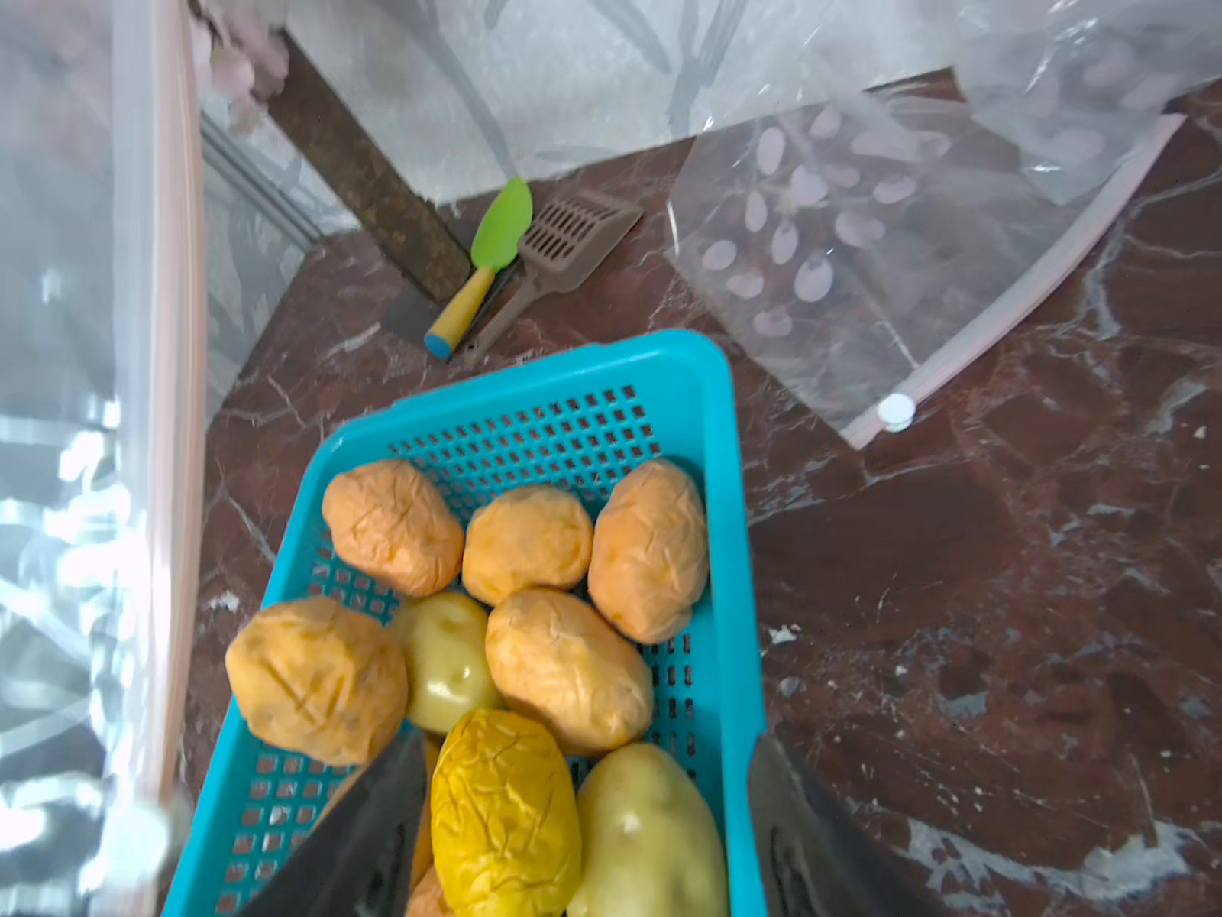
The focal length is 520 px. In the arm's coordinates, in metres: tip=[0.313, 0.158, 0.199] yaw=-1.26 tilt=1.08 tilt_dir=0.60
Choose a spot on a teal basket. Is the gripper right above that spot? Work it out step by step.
Teal basket: at (560, 422)
Going straight down, the gripper lands at: (775, 783)
Error right in the picture ≈ -0.071 m
Error up in the picture ≈ 0.159 m
Picture right, in the arm's axes = (cos(yaw), sin(yaw)) = (cos(-1.26), sin(-1.26)) = (0.306, -0.952)
Picture up, in the arm's axes = (-sin(yaw), cos(yaw)) = (0.952, 0.306)
Move = error right * picture right + error up * picture up = -0.071 * (0.306, -0.952) + 0.159 * (0.952, 0.306) = (0.130, 0.116) m
New position = tip + move = (0.313, 0.158) + (0.130, 0.116) = (0.443, 0.274) m
Length of the move = sqrt(0.130^2 + 0.116^2) = 0.174 m
Lined up (within 0.02 m)? 0.174 >= 0.02, so no
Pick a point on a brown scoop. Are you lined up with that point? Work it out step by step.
Brown scoop: at (580, 224)
Going straight down, the gripper lands at: (775, 783)
Error right in the picture ≈ -0.086 m
Error up in the picture ≈ 0.391 m
Picture right, in the arm's axes = (cos(yaw), sin(yaw)) = (cos(-1.26), sin(-1.26)) = (0.306, -0.952)
Picture up, in the arm's axes = (-sin(yaw), cos(yaw)) = (0.952, 0.306)
Move = error right * picture right + error up * picture up = -0.086 * (0.306, -0.952) + 0.391 * (0.952, 0.306) = (0.346, 0.202) m
New position = tip + move = (0.313, 0.158) + (0.346, 0.202) = (0.659, 0.360) m
Length of the move = sqrt(0.346^2 + 0.202^2) = 0.401 m
Lined up (within 0.02 m)? 0.401 >= 0.02, so no
